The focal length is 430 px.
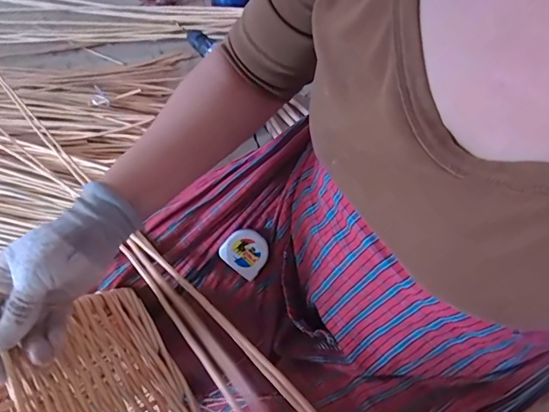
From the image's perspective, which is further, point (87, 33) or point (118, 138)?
point (87, 33)

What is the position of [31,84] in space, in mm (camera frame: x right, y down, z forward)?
(-563, -281, 985)

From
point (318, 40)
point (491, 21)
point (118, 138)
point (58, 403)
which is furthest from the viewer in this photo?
point (118, 138)

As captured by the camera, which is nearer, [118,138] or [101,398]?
[101,398]

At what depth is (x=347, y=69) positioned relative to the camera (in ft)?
0.92

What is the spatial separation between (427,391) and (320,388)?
0.11 m

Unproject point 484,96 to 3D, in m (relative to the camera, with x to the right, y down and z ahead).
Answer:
(0.103, -0.054, 0.209)

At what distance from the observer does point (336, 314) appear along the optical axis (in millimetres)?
440

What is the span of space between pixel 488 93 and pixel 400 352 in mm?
289

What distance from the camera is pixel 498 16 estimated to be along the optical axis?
192 mm

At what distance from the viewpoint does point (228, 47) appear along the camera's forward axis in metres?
0.43

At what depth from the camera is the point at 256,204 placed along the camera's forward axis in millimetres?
518

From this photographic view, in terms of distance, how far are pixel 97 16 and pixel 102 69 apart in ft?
0.53

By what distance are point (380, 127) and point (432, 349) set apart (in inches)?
9.50

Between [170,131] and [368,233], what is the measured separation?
0.21 m

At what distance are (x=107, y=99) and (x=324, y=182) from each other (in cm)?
72.2

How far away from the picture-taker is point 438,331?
38.5 cm

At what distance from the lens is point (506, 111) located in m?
0.20

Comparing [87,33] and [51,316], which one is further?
[87,33]

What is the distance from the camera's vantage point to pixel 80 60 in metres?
1.07

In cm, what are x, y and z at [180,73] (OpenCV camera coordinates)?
(-23.5, -33.1, 106.7)

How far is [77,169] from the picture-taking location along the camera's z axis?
0.96 m

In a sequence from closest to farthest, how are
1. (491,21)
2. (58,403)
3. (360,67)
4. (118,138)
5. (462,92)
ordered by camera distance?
1. (491,21)
2. (462,92)
3. (360,67)
4. (58,403)
5. (118,138)
